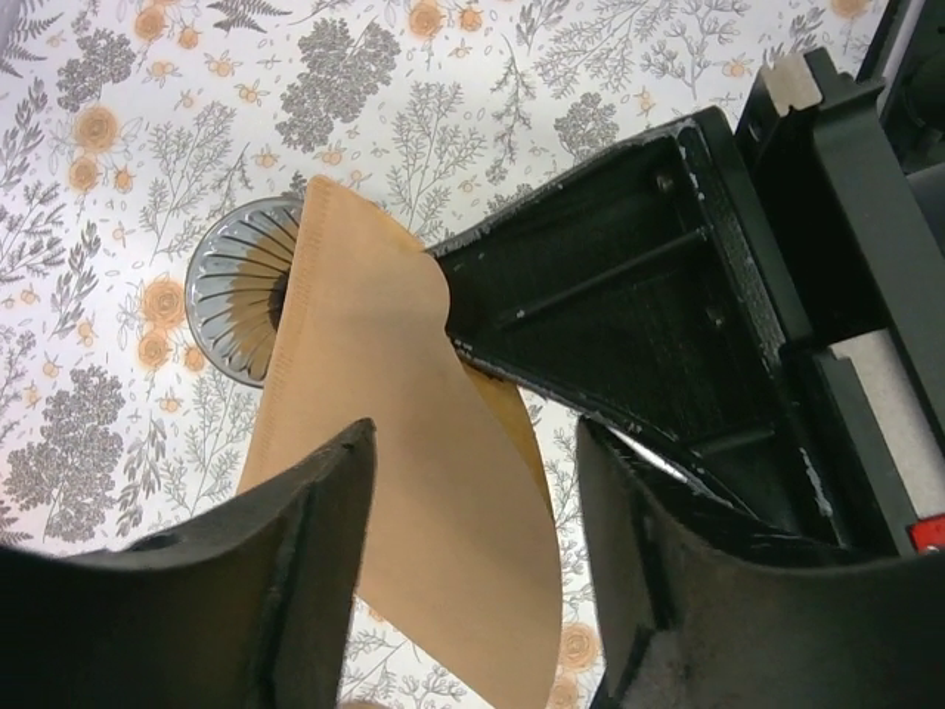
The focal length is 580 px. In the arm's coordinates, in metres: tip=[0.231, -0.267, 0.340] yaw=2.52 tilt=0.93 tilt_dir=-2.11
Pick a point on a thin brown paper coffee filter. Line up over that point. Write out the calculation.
Thin brown paper coffee filter: pixel (461, 569)
Where the gripper would land: (473, 432)
Offset right in the image ≈ -0.003 m
Offset up in the image ≈ -0.035 m
Image right, in the arm's axes = (cos(yaw), sin(yaw)) = (cos(2.52), sin(2.52)) = (-0.813, 0.582)
Image up, in the arm's axes = (-sin(yaw), cos(yaw)) = (-0.582, -0.813)
Move = offset right · image right + offset up · image up = -0.003 · (-0.813, 0.582) + (-0.035) · (-0.582, -0.813) = (0.023, 0.027) m
New position = tip + move = (0.231, -0.267) + (0.023, 0.027) = (0.254, -0.240) m
Length of the move = √(0.023² + 0.027²) = 0.035 m
Lined up before the move (within 0.02 m)? 0.035 ≥ 0.02, so no
